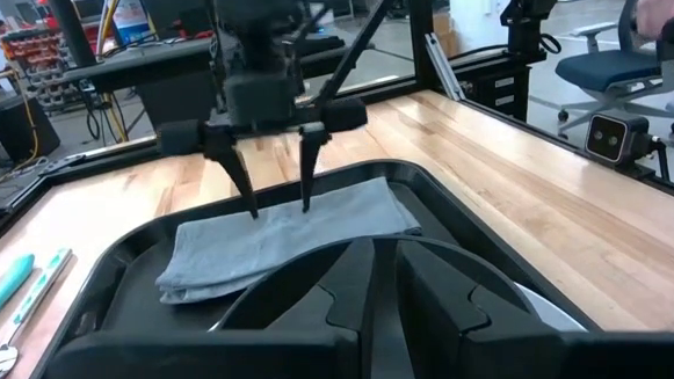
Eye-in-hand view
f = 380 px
<question>please estimate depth for the spot at pixel (435, 289)
(in centimeters)</question>
<answer>7.2</answer>
<question>Work out how far the napkin near (323, 226) is from the camera's viewpoint. (in centimeters)</question>
<answer>36.9</answer>
<question>Which one's nearer, the spot at pixel (621, 103) or the spot at pixel (317, 117)?</question>
<answer>spot at pixel (317, 117)</answer>
<question>Please determine how far apart the spot at pixel (391, 82) and the napkin near (323, 226) are. (in centimeters)</question>
<answer>51.9</answer>
<question>What's the as-the-crow-flies distance from the spot at pixel (624, 138) to the spot at pixel (64, 11)? (in centimeters)</question>
<answer>118.2</answer>
